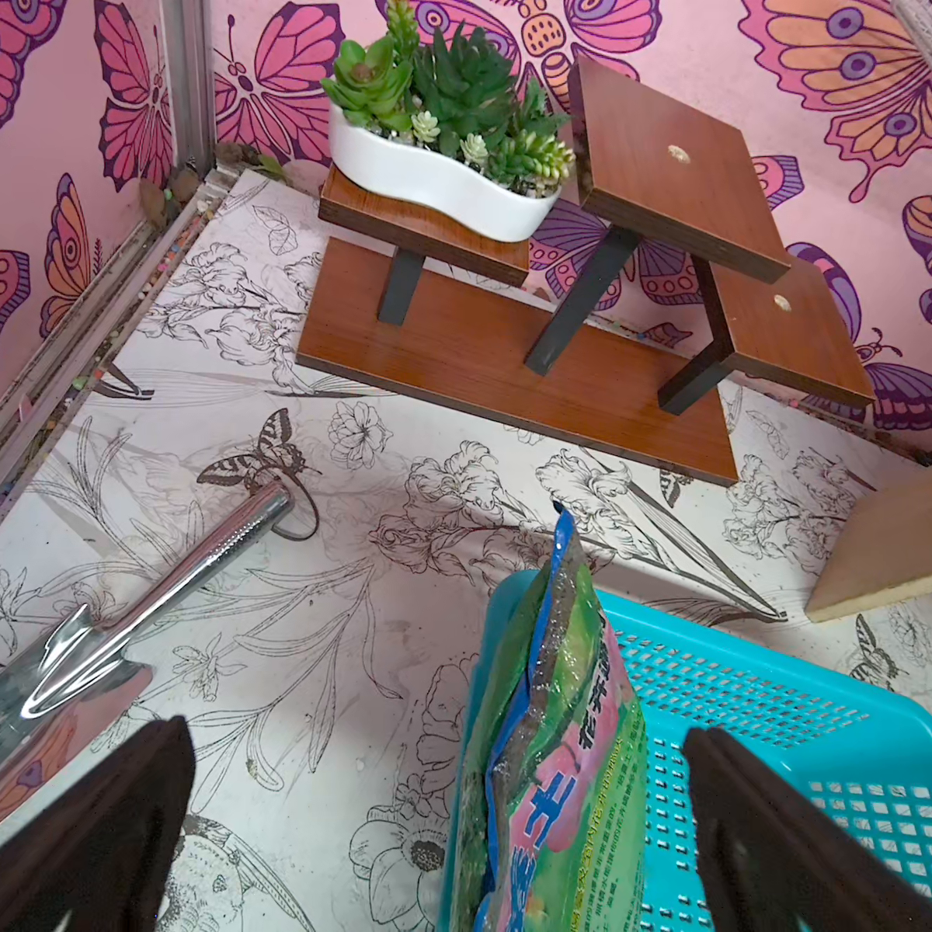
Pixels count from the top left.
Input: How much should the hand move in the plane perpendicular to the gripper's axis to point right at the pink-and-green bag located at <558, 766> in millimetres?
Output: 45 millimeters to the right, 101 millimeters down.
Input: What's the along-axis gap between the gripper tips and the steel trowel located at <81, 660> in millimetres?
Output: Roughly 161 millimeters.
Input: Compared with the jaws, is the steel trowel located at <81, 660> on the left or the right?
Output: Left.
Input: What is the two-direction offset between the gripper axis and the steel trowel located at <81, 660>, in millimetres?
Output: 210 millimeters to the left, 151 millimeters down.
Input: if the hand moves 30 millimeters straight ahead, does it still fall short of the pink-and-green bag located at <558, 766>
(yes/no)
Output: Yes.
